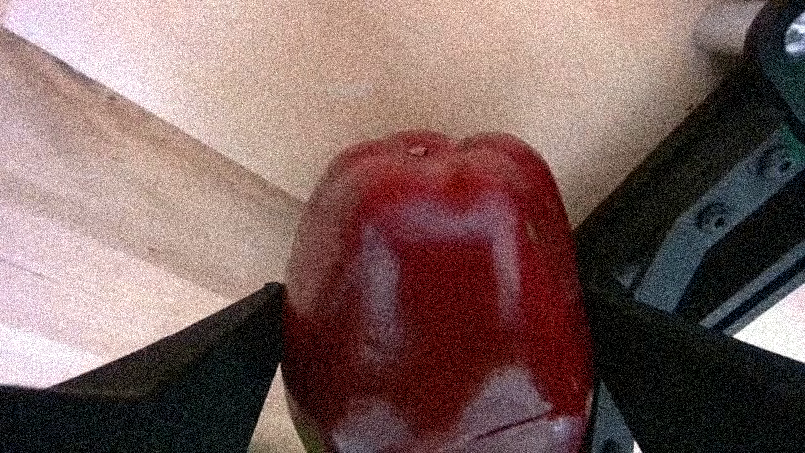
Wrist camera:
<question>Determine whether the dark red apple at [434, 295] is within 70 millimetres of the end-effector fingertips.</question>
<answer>yes</answer>
